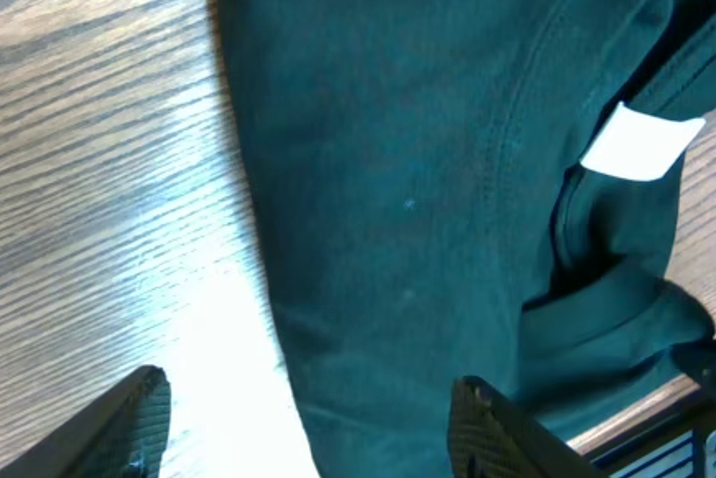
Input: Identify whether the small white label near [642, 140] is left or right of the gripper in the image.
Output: right
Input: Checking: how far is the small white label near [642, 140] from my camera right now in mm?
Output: 233
